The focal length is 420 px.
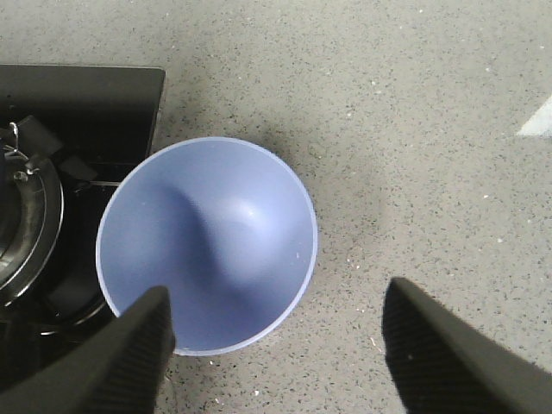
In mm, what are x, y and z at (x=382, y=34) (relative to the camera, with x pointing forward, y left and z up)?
(416, -101, 160)

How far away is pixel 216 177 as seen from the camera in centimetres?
32.9

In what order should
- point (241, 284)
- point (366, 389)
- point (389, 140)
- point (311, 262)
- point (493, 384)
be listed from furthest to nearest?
point (389, 140), point (241, 284), point (366, 389), point (311, 262), point (493, 384)

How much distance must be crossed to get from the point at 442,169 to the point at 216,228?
197 millimetres

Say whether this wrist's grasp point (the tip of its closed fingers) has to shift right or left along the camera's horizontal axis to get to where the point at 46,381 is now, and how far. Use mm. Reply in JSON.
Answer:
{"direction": "left", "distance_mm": 40}

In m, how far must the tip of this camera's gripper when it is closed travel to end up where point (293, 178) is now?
0.179

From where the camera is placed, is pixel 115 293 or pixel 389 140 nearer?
pixel 115 293

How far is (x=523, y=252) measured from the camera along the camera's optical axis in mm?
333

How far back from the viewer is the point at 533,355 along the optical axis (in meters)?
0.306

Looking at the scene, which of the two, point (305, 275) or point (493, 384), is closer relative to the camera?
point (493, 384)

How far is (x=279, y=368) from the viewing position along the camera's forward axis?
1.027ft

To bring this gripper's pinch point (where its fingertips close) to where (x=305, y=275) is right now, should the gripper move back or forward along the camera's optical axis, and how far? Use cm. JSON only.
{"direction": "forward", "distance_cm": 14.7}

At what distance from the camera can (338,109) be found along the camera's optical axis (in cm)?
38.8

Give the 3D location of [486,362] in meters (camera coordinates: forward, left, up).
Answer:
(0.074, -0.036, -0.028)

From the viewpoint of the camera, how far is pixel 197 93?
405 mm

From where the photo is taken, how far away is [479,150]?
0.365m

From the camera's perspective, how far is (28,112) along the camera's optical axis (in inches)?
15.96

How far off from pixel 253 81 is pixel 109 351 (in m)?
0.355

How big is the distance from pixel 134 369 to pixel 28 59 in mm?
449

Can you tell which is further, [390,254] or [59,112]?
[59,112]

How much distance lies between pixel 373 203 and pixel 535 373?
286 mm

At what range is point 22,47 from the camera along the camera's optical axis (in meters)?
0.440

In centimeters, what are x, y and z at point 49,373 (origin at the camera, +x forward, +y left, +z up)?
(7.4, 4.0, -3.0)

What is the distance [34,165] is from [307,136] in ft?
0.779

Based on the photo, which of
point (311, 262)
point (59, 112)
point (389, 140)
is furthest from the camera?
point (59, 112)

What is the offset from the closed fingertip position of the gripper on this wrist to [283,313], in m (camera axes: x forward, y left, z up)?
(0.138, -0.002, -0.038)

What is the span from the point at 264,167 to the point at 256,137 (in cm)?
8.2
